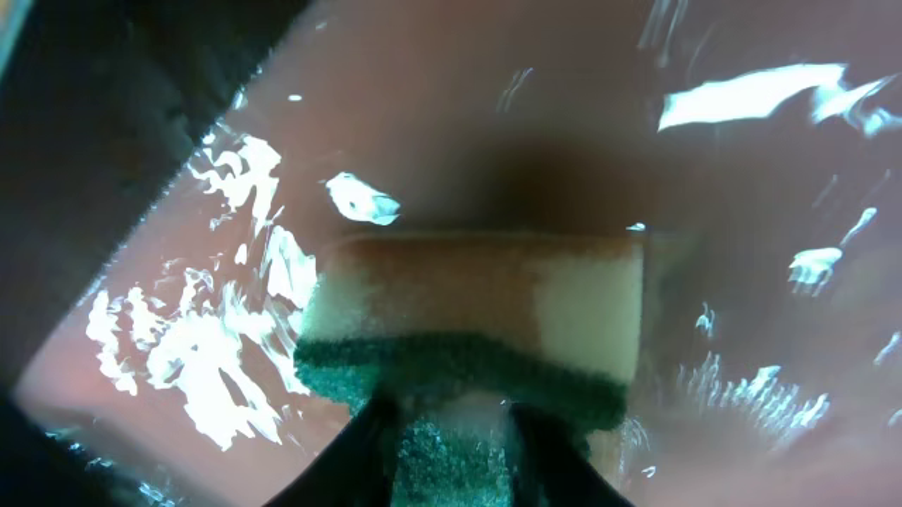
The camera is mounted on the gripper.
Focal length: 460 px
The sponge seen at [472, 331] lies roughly 1.1 inches from the fingertips.
